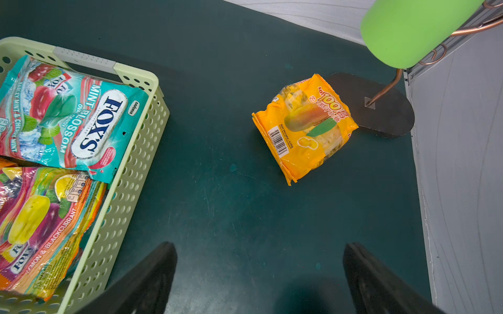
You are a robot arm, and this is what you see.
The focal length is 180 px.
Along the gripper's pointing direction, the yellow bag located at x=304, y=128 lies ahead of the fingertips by 9.5 in.
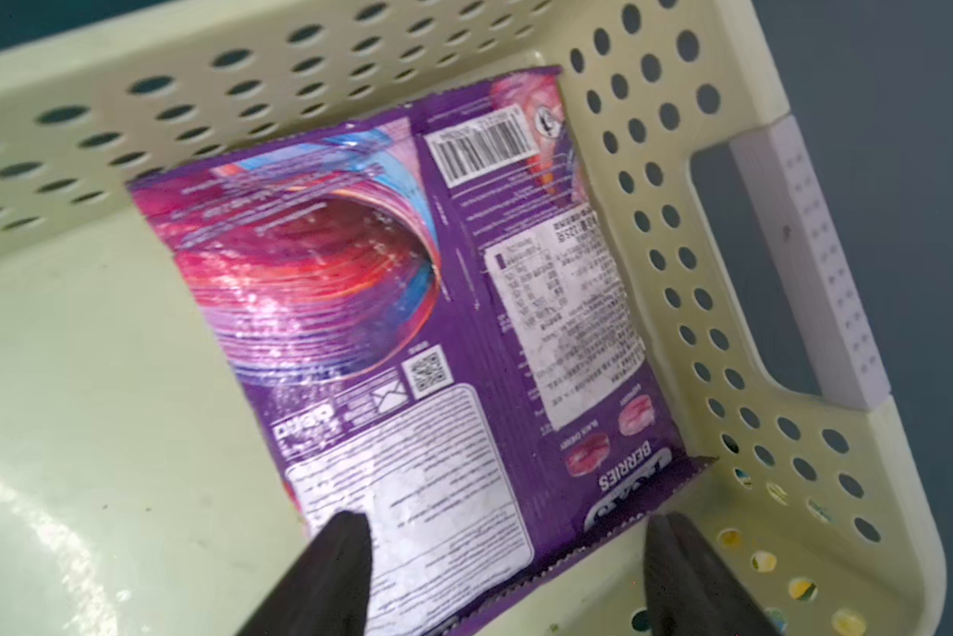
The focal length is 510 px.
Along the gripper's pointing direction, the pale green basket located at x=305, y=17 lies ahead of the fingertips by 1.9 in.
